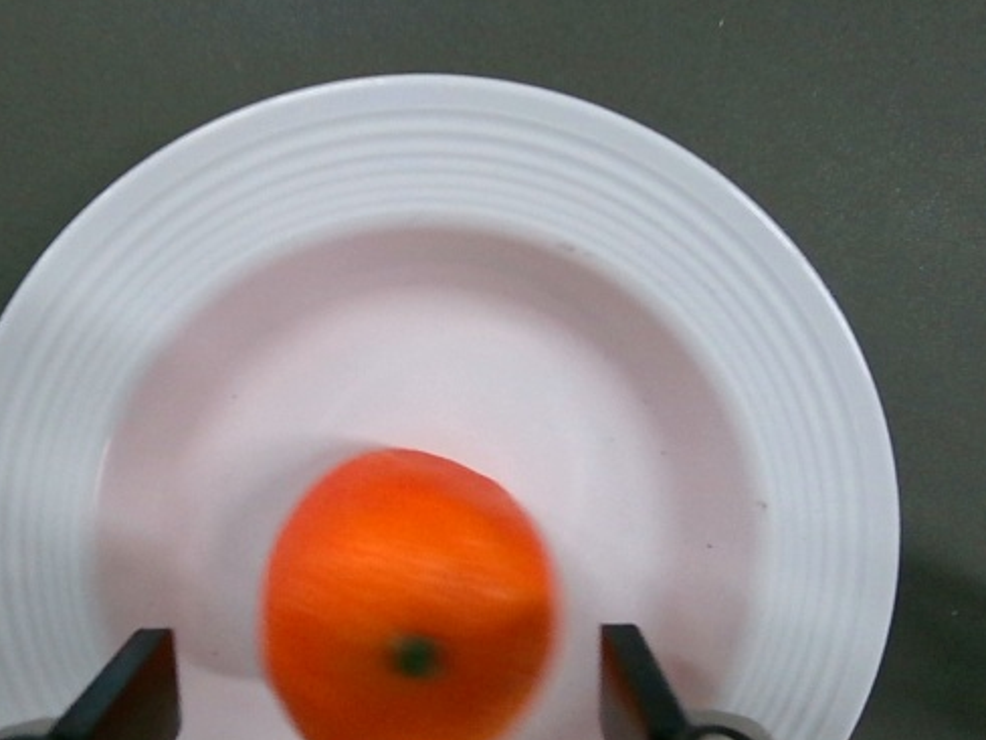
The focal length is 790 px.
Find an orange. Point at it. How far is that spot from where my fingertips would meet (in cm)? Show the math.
Where the fingertips would meet: pixel (391, 683), depth ≈ 16.4 cm
Orange: pixel (409, 607), depth ≈ 14.8 cm
Ahead = object depth − fingertip depth = 14.8 − 16.4 = -1.6 cm
Right of the fingertips ≈ 0.4 cm
Down from the fingertips ≈ -2.1 cm
Distance = √(ahead² + right² + down²) = √((-1.6)² + 0.4² + (-2.1)²) = 2.7 cm
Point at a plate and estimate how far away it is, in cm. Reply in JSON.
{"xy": [112, 358], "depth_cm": 18.6}
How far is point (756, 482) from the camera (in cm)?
18.7
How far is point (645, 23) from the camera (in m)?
0.20
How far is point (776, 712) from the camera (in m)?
0.19
